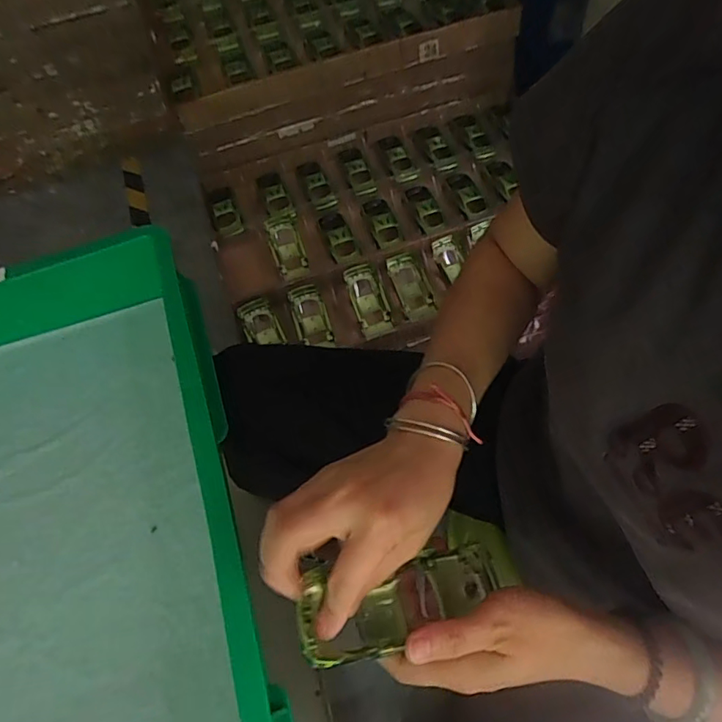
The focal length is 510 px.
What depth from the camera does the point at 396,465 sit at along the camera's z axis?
297mm

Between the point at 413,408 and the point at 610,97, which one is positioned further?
the point at 413,408

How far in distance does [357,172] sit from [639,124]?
0.738m

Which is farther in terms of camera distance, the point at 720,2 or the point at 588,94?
the point at 588,94

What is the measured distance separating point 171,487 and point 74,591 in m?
0.095

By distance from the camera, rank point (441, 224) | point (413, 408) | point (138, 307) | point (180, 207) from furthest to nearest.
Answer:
point (180, 207)
point (441, 224)
point (138, 307)
point (413, 408)

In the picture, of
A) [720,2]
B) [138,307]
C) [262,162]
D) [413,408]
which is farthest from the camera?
[262,162]

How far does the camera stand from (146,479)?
0.420 meters

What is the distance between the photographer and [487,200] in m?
0.860

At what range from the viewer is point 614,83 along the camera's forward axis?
24.1 centimetres

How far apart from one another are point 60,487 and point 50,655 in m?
0.122

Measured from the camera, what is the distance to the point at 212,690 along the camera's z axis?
1.139 feet

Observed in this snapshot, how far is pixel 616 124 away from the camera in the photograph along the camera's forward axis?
241 millimetres

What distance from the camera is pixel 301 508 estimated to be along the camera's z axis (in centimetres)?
27.7

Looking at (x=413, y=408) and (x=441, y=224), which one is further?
(x=441, y=224)

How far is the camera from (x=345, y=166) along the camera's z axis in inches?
37.12

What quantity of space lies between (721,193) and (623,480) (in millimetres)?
146

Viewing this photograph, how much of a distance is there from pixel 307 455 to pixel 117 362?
0.771 ft

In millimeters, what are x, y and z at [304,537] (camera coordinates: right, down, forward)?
(-29, 92, 266)

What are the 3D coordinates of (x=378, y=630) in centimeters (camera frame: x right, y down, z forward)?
(1.1, 16.6, 31.4)

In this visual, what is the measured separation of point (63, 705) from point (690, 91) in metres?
0.502

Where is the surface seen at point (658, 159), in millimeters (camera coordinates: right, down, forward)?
(137, -93, 227)

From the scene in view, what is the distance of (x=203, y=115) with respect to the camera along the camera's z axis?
2.870 ft
